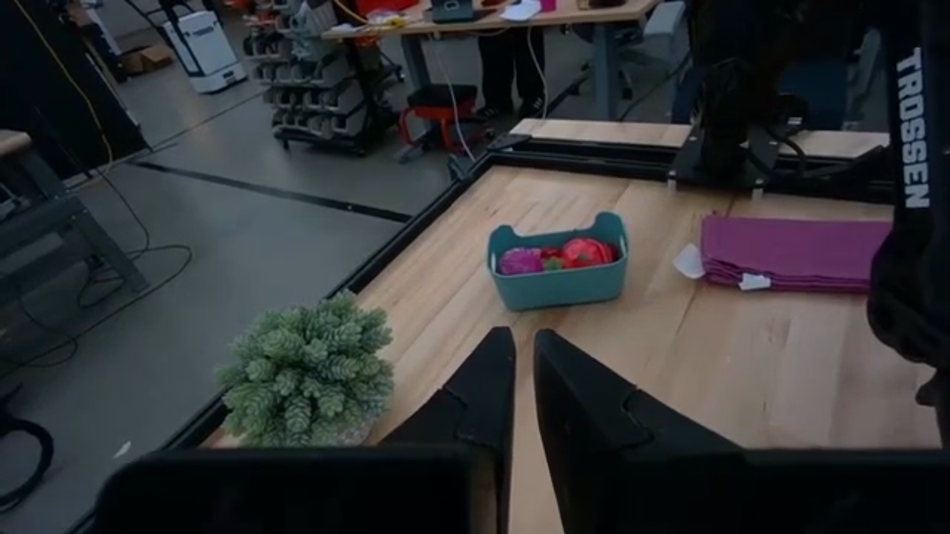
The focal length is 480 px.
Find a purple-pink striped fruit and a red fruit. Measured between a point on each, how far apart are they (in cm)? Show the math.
Purple-pink striped fruit: pixel (520, 263), depth ~ 54.4 cm
Red fruit: pixel (587, 252), depth ~ 53.0 cm
Offset in the image plane ~ 7.3 cm
Depth offset = 54.4 - 53.0 = 1.4 cm
Straight-line distance = sqrt(offset in the image plane**2 + depth offset**2) = sqrt(7.3**2 + 1.4**2) = 7.4 cm
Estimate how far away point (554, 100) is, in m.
3.086
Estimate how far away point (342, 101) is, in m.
3.031
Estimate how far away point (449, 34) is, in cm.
229.8
